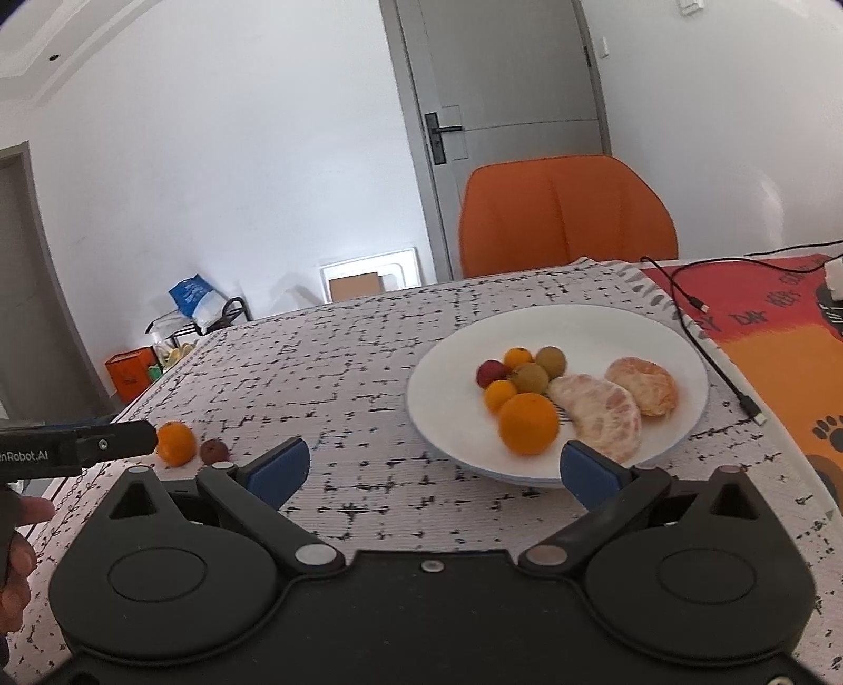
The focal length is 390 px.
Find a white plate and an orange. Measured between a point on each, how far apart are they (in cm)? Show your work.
White plate: at (449, 412), depth ≈ 27.0 cm
Orange: at (528, 422), depth ≈ 22.5 cm
Offset in the image plane ≈ 4.5 cm
Depth offset = 27.0 - 22.5 = 4.5 cm
Straight-line distance = √(offset in the image plane² + depth offset²) = √(4.5² + 4.5²) = 6.4 cm
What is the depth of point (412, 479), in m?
0.242
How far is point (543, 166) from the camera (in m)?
0.784
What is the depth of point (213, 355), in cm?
51.3
